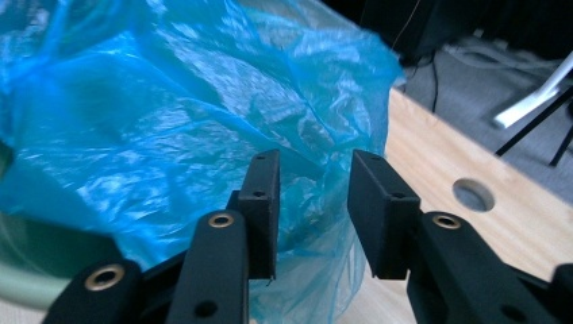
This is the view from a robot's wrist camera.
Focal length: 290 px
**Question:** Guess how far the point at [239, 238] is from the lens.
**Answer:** Approximately 63 mm.

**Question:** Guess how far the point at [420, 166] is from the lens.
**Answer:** Approximately 390 mm.

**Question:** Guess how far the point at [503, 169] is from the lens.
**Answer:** Approximately 394 mm.

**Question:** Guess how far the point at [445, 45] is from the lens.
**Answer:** Approximately 1736 mm.

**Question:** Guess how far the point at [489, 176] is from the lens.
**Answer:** Approximately 385 mm.

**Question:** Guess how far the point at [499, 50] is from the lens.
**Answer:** Approximately 1770 mm.

